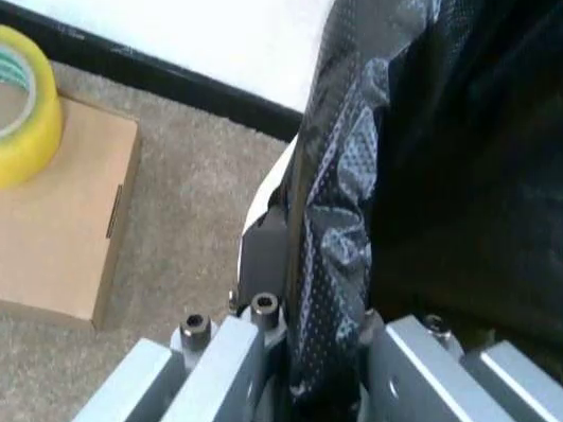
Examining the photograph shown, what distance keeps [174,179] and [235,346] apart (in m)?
0.420

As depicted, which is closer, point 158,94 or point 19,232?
point 19,232

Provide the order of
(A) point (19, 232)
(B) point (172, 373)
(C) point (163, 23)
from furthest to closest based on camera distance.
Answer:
(C) point (163, 23) → (A) point (19, 232) → (B) point (172, 373)

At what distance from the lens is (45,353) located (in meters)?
0.343

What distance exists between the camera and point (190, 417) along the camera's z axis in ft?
0.205

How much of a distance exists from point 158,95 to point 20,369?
315 millimetres

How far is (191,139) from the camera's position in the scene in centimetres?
50.1

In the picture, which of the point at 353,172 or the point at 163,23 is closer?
the point at 353,172

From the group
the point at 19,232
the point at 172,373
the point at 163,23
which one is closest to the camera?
the point at 172,373

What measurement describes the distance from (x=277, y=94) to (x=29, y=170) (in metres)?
0.317

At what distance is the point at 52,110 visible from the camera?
344 millimetres

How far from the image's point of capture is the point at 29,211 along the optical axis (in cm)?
33.5

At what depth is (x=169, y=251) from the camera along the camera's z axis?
436 millimetres

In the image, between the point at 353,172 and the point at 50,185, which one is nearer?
the point at 353,172

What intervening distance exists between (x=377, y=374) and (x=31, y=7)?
0.525m

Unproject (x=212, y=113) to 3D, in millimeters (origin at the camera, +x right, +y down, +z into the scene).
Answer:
(-106, -112, 525)

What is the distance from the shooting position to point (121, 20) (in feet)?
1.393

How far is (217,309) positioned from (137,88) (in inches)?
10.60

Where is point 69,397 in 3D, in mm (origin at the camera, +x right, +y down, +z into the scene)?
(-222, 146, 340)

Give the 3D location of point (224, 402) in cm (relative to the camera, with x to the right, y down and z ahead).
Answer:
(-1.1, 2.9, 6.7)

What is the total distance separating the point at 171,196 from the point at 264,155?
15.5 centimetres

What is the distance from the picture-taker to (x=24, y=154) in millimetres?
323

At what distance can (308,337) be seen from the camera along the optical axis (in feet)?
0.272
